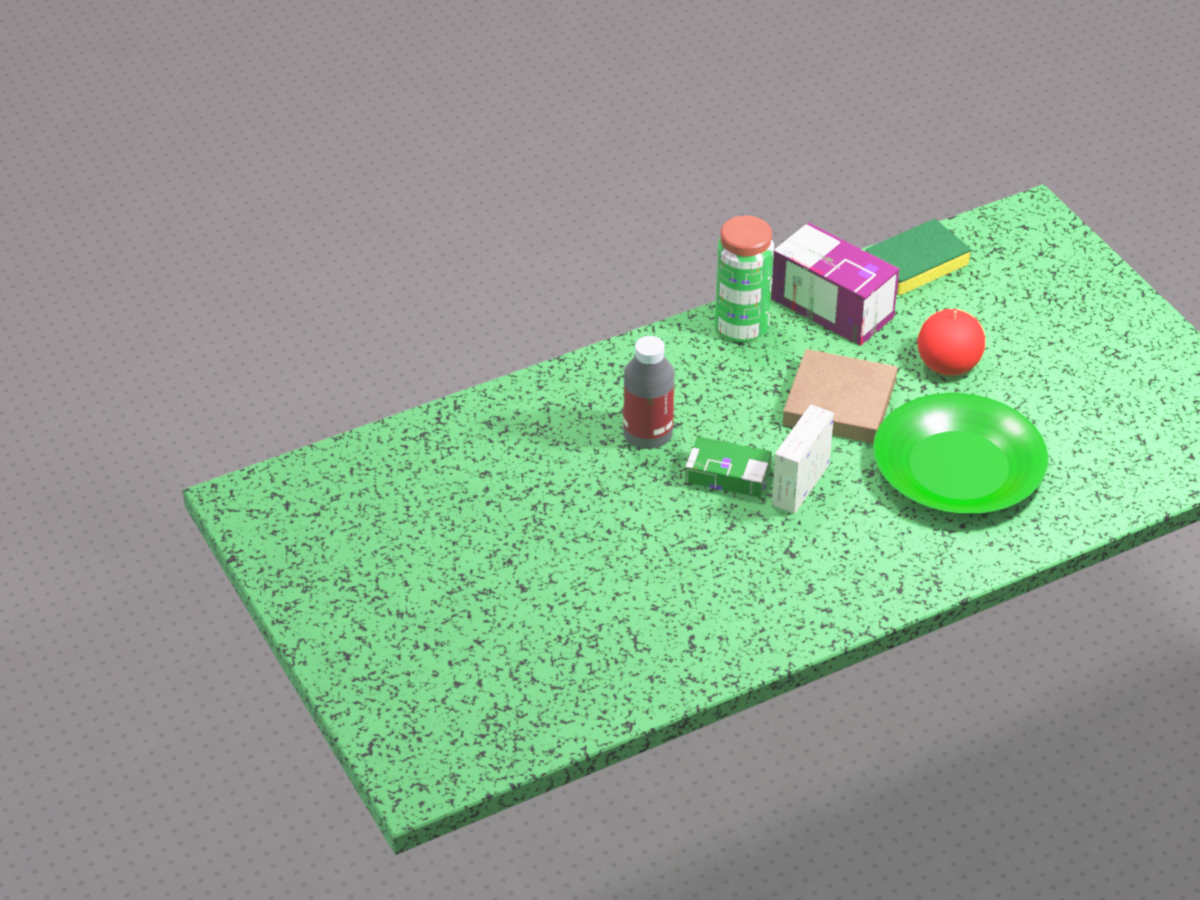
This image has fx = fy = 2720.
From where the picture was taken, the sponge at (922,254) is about 3.2 meters away.
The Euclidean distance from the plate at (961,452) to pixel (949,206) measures 1.6 meters.
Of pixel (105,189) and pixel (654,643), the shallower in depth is pixel (654,643).
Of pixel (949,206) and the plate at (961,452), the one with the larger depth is pixel (949,206).
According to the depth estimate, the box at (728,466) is 2.9 meters from the camera.
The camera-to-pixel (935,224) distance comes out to 3.2 meters.
